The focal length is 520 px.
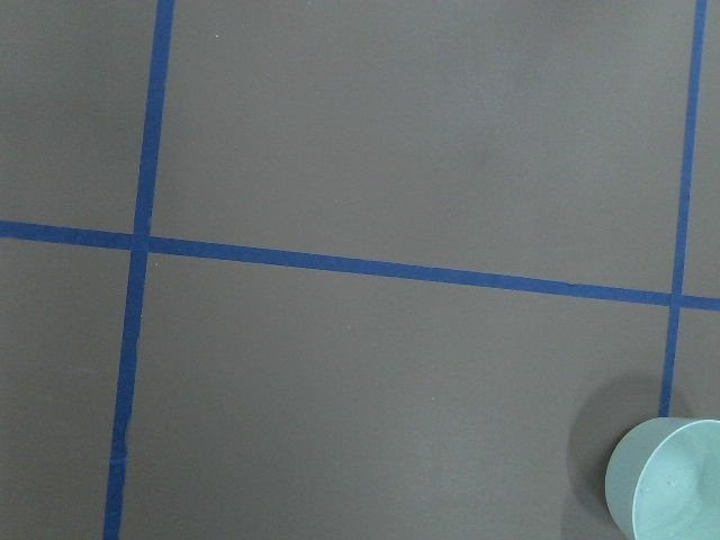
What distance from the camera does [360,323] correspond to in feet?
1.17

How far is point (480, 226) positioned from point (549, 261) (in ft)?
0.20

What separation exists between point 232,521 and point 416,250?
21.7 centimetres

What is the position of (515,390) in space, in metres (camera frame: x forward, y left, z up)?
(0.384, -0.114, -0.087)

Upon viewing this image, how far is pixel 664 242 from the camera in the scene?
0.41 metres

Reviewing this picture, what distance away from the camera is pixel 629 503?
1.189 feet

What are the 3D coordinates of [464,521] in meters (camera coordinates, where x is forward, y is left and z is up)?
(0.377, -0.075, -0.180)

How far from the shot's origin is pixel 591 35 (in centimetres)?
38.8

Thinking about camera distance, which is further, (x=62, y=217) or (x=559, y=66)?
(x=559, y=66)

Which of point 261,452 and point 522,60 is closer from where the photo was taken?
point 261,452

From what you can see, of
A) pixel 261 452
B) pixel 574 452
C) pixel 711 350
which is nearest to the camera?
pixel 261 452

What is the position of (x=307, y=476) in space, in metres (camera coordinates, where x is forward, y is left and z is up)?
(0.351, 0.035, -0.137)

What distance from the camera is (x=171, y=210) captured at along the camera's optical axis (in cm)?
32.7

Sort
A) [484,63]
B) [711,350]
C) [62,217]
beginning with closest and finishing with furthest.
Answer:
[62,217] < [484,63] < [711,350]

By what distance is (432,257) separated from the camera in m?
0.37

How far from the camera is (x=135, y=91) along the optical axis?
0.32 metres

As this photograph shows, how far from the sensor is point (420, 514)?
369mm

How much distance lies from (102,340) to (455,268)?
0.770ft

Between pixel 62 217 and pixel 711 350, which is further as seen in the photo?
pixel 711 350

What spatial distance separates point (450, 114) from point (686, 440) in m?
0.31

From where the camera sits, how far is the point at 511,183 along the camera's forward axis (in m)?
0.38

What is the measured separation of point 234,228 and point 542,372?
0.805 ft

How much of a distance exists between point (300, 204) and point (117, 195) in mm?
112
